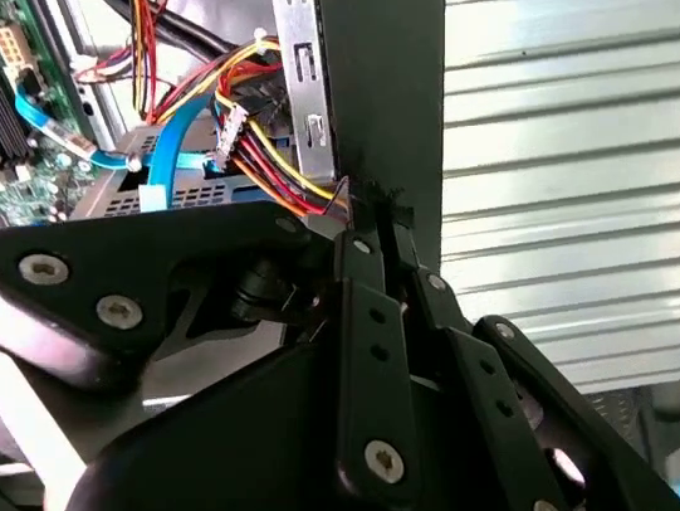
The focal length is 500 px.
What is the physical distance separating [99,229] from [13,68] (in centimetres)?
26.2

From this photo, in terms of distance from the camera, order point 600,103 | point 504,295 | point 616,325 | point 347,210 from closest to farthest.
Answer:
point 347,210 < point 600,103 < point 504,295 < point 616,325

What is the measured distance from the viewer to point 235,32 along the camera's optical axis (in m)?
0.292

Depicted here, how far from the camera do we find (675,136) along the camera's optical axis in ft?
1.199

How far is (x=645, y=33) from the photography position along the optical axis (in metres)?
0.319

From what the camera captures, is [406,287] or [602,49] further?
[602,49]

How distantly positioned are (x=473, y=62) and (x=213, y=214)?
0.273 metres

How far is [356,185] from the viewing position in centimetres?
15.9

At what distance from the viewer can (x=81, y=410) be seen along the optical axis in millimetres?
66

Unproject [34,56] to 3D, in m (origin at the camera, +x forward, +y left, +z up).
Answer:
(0.280, 0.175, 0.114)

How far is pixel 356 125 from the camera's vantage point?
0.160 m

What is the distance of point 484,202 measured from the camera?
388mm

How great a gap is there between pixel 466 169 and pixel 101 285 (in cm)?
33.1

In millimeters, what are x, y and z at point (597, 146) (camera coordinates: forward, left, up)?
(366, -190, 80)

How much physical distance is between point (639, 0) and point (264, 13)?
0.231m

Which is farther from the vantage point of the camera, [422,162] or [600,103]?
[600,103]

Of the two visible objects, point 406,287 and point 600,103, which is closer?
point 406,287

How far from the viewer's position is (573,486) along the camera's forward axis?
0.316 feet

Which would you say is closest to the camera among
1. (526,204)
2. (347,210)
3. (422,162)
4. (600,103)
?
(347,210)

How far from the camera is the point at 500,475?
0.071 meters

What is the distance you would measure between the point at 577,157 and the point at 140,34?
1.005ft

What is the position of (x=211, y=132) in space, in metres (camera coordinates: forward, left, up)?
(0.289, 0.075, 0.072)
